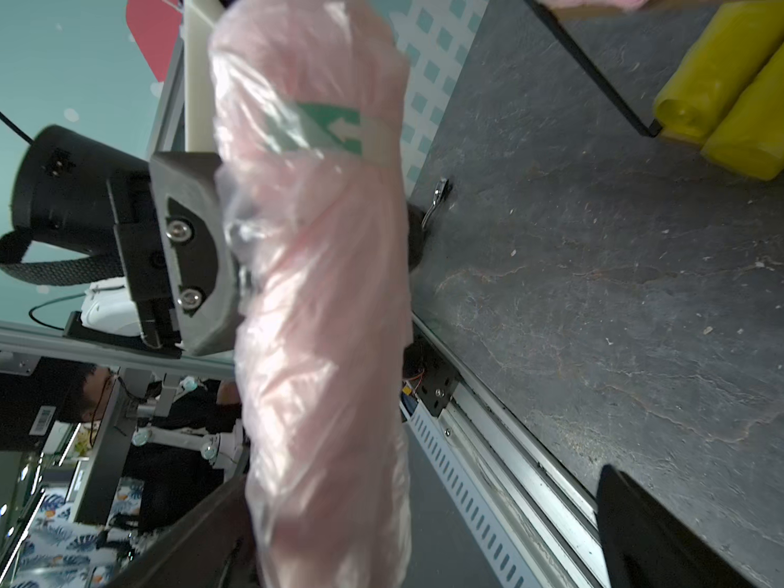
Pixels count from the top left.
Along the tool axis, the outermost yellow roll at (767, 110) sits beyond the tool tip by 0.203 metres.
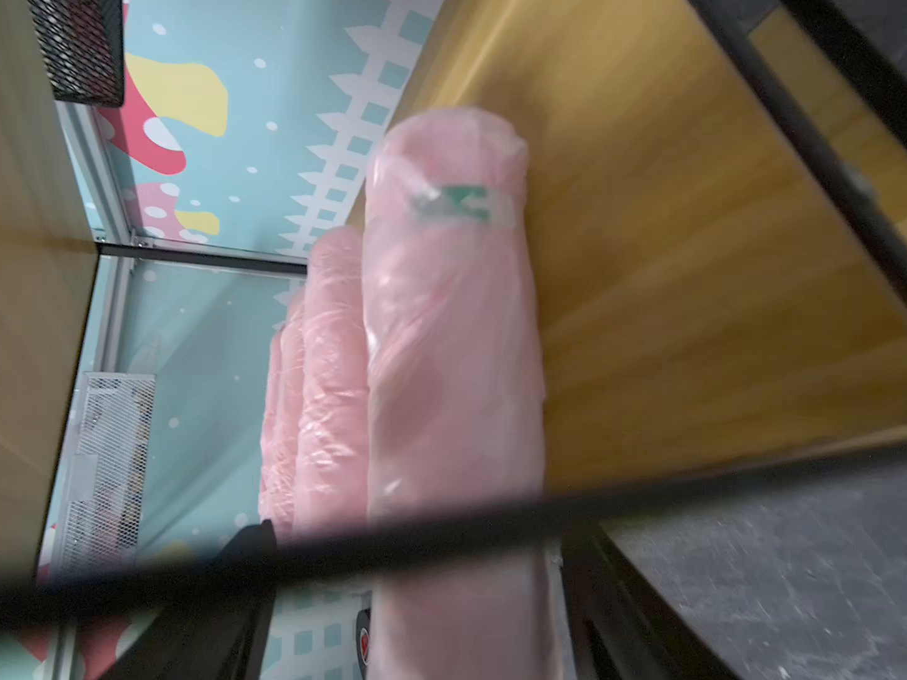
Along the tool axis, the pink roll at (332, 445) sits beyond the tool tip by 0.055 metres.
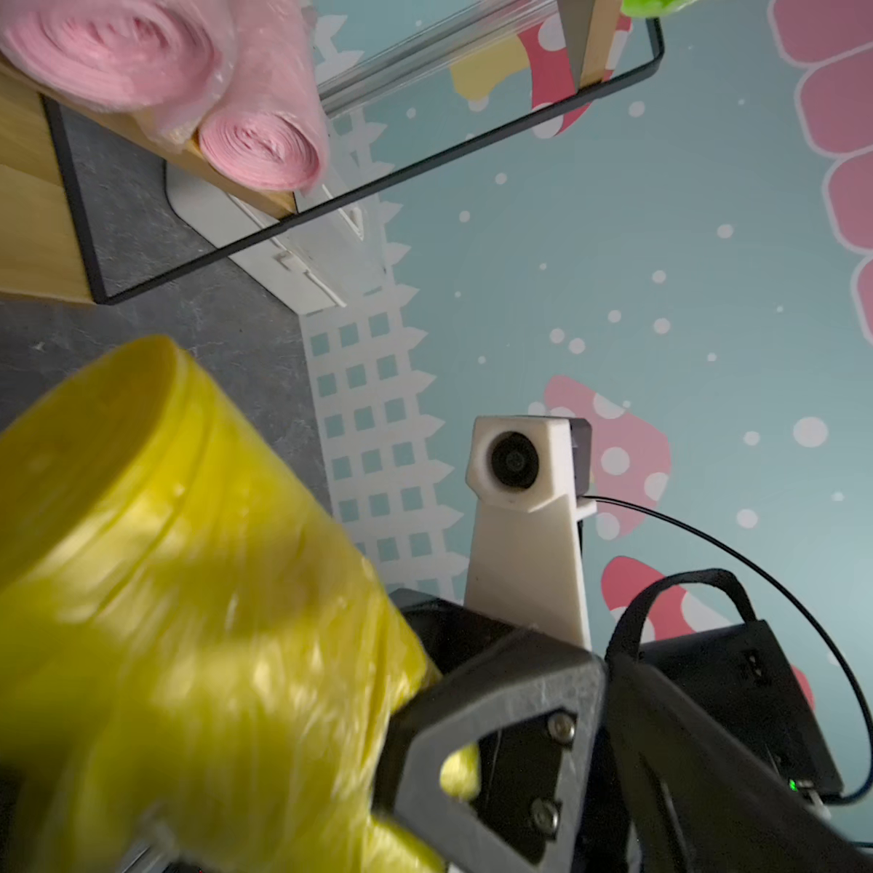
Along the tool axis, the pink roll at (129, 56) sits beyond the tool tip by 0.112 metres.
